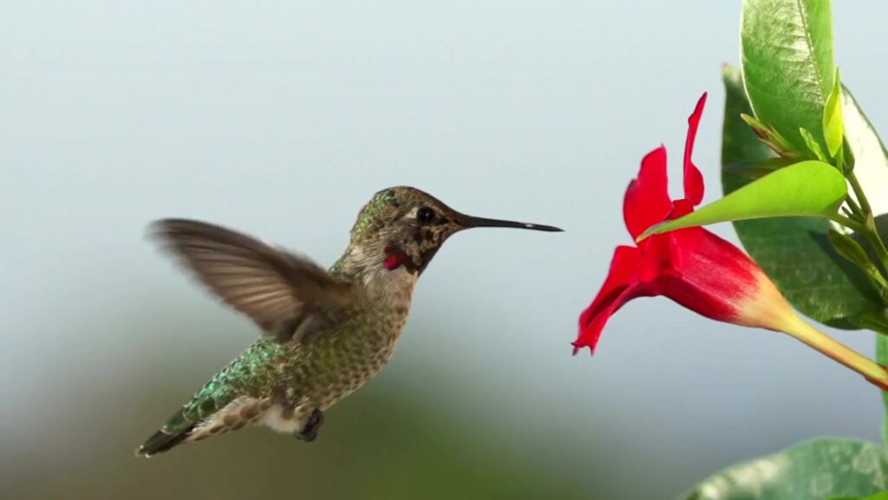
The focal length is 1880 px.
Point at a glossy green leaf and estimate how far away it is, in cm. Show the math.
Location: (792, 236)
Endpoints: (725, 69), (844, 326)
Size in pixels = √((844 − 725)² + (326 − 69)²) = 283 px
Physical size ≈ 5.6 cm
Distance = focal length × physical size / size in pixels = 1880 × 5.6 / 283 = 37.2 cm
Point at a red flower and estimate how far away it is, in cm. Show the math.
Location: (678, 257)
Endpoints: (630, 184), (727, 321)
Size in pixels = √((727 − 630)² + (321 − 184)²) = 168 px
Physical size ≈ 3.1 cm
Distance = focal length × physical size / size in pixels = 1880 × 3.1 / 168 = 34.7 cm
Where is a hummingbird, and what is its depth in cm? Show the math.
Location: (306, 314)
Endpoints: (136, 453), (455, 211)
Size in pixels = √((455 − 136)² + (453 − 211)²) = 400 px
Physical size ≈ 8.5 cm
Distance = focal length × physical size / size in pixels = 1880 × 8.5 / 400 = 40.0 cm
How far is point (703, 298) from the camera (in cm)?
34.7
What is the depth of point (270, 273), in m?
0.397
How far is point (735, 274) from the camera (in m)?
0.349
